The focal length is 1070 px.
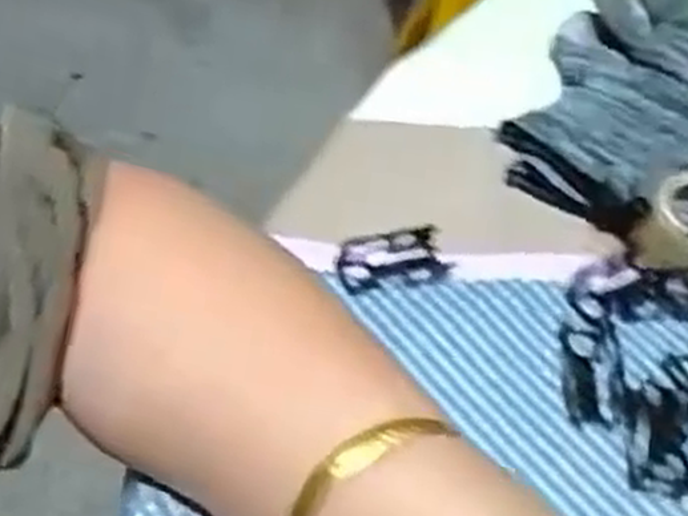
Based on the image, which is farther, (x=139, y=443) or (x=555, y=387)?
(x=555, y=387)

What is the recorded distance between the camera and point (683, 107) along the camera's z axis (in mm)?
436

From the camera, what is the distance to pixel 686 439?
0.358m

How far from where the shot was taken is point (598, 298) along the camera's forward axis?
389 millimetres

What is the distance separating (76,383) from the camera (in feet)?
1.027

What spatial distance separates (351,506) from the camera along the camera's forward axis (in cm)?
25.9

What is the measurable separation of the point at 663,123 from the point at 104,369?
0.803 ft

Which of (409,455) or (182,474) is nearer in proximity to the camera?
(409,455)

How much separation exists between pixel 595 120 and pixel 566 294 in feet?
0.283

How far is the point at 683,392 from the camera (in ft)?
1.207

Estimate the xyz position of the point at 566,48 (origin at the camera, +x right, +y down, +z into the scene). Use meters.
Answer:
(0.100, -0.094, 0.478)

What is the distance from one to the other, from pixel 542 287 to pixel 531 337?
0.022m

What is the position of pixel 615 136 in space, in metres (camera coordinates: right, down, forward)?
(0.108, -0.049, 0.425)

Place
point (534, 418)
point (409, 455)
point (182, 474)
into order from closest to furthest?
point (409, 455)
point (182, 474)
point (534, 418)

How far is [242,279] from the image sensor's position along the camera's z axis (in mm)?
310

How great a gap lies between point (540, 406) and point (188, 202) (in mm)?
136

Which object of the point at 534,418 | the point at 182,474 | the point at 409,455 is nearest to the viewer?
the point at 409,455

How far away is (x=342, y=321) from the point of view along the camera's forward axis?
30.0cm

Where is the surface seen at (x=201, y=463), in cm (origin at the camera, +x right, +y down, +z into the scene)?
(-4.0, 5.7, 30.0)

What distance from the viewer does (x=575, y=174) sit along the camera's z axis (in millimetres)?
415

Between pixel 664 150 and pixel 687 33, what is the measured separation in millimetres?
69

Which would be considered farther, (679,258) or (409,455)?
(679,258)

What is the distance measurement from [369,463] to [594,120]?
22.7 centimetres
